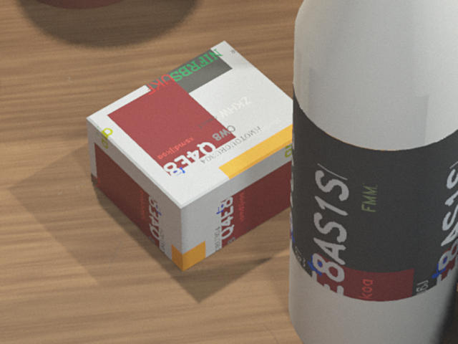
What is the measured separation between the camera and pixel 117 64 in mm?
850

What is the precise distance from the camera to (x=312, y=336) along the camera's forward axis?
74.6cm

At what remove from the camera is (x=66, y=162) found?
2.672ft

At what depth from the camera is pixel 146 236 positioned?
0.789 meters

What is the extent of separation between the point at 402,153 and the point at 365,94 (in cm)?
2.8

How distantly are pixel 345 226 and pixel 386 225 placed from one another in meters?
0.014

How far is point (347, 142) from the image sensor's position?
26.08 inches

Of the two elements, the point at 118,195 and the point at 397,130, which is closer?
the point at 397,130

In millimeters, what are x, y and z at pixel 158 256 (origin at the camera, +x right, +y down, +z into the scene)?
(-26, 31, 782)

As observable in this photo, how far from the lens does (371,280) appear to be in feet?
2.322

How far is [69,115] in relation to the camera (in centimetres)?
83.1

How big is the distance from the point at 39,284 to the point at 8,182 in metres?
0.052

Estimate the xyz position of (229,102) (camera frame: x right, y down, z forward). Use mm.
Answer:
(0, -26, 785)

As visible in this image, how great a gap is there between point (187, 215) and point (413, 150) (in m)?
0.121

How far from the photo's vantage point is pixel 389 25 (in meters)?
0.632

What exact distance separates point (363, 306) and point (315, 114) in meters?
0.085

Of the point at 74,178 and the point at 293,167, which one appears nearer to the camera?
the point at 293,167

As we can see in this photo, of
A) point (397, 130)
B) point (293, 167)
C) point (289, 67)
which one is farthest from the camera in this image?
point (289, 67)

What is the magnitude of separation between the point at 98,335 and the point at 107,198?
2.59 inches

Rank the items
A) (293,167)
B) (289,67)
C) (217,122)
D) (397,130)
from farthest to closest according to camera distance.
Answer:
(289,67), (217,122), (293,167), (397,130)

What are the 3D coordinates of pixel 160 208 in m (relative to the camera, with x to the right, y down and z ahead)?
(-0.025, 0.013, 0.765)

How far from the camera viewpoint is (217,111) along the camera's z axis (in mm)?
781

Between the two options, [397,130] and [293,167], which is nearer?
[397,130]
